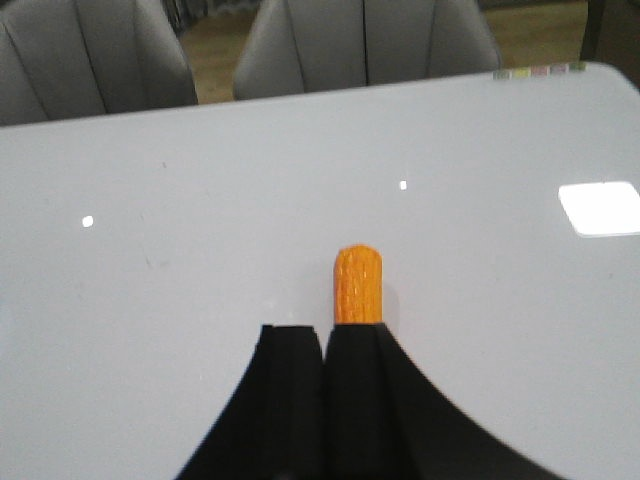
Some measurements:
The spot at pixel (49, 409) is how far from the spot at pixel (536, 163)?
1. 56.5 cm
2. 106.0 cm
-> 1
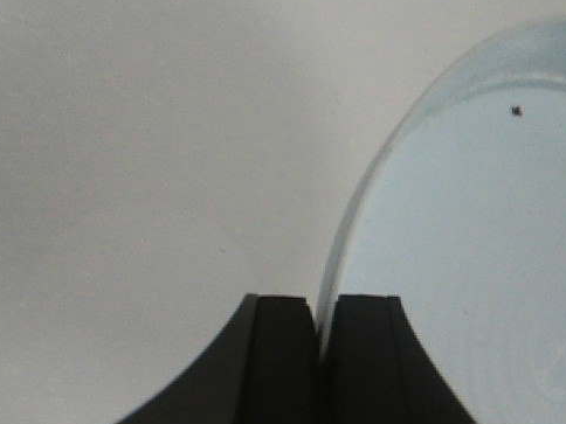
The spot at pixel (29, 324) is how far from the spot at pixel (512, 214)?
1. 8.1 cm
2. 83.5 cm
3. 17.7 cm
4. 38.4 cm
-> 3
